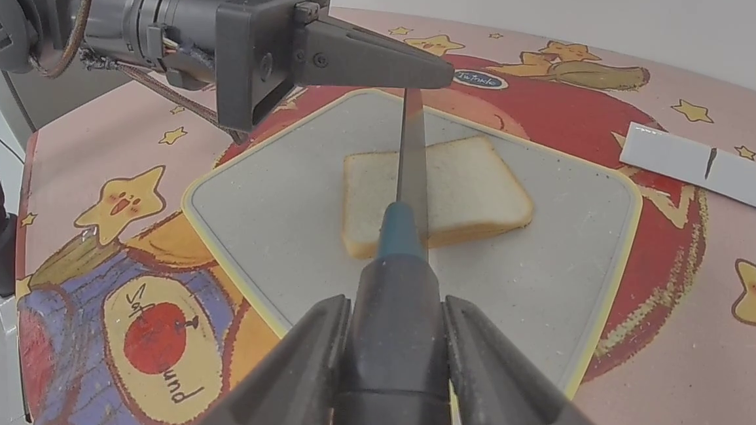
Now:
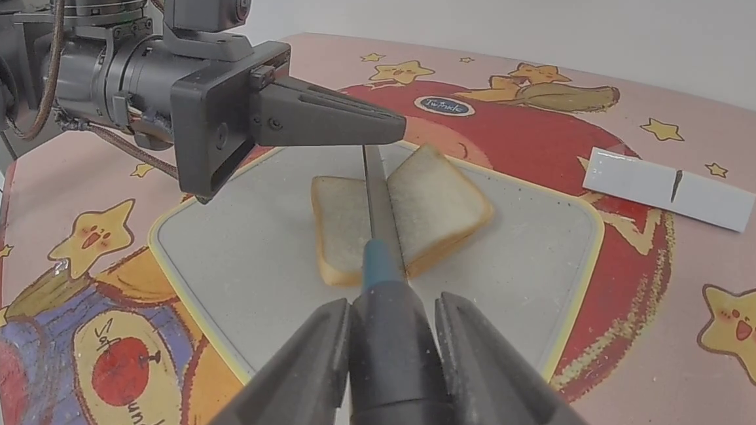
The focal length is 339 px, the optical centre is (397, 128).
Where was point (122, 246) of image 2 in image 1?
[154, 212]
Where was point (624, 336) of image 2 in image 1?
[663, 304]
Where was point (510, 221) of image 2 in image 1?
[550, 190]
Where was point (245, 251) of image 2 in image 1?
[284, 215]
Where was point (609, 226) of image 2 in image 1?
[646, 199]
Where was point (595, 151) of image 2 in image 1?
[633, 126]
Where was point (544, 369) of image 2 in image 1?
[586, 340]
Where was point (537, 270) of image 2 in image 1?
[579, 237]
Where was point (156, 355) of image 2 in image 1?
[193, 321]
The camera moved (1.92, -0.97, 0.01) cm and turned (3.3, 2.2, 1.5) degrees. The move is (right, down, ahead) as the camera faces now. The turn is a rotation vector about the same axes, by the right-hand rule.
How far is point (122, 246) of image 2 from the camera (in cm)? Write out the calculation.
In image 1: (154, 212)
Lens distortion: too large to triangulate
Estimated depth ≈ 19.9 cm
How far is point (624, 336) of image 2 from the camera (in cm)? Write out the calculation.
In image 1: (663, 304)
Lens distortion: too large to triangulate
Estimated depth ≈ 12.6 cm
